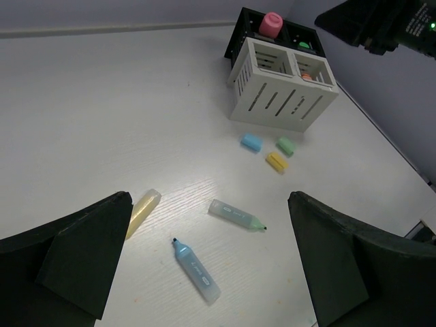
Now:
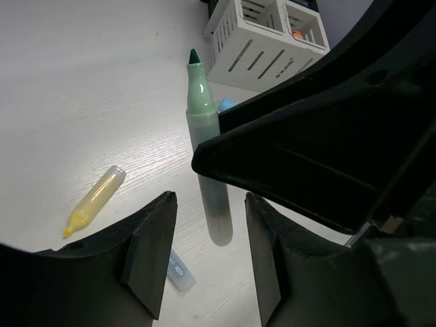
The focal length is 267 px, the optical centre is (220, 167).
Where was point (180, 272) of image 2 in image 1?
[206, 282]
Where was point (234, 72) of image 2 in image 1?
[253, 111]
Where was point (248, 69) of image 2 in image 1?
[265, 108]
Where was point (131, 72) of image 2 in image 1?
[167, 115]
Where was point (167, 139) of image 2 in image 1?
[196, 168]
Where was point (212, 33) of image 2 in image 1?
[234, 81]
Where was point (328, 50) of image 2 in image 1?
[336, 87]
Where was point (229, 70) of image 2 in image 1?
[249, 110]
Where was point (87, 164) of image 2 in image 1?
[131, 188]
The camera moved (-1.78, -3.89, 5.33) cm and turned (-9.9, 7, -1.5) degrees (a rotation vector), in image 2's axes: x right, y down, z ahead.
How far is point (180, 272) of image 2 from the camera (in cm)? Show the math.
In image 1: (206, 282)
Lens distortion: small
With the camera's turn undone = (206, 282) rotated by (9.9, -7, 1.5) degrees = (172, 231)
Parallax in y = 231 - 272 = -41 px
Pixels from centre = 231 - 167 = 64 px
Depth = (focal length * move down - pixels from centre * move ahead) / parallax = (267 * (-3.89) - 64 * 5.33) / (-41) = (-1038.63 - 341.12) / (-41) = -1379.75 / (-41) = 33.7 cm
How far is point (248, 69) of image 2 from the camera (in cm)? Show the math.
In image 1: (265, 108)
Lens distortion: small
With the camera's turn undone = (265, 108) rotated by (9.9, -7, 1.5) degrees = (236, 59)
Parallax in x = 236 - 248 = -12 px
Pixels from centre = 236 - 220 = 16 px
Depth = (focal length * move right - pixels from centre * move ahead) / parallax = (267 * (-1.78) - 16 * 5.33) / (-12) = (-475.26 - 85.28) / (-12) = -560.54 / (-12) = 46.7 cm
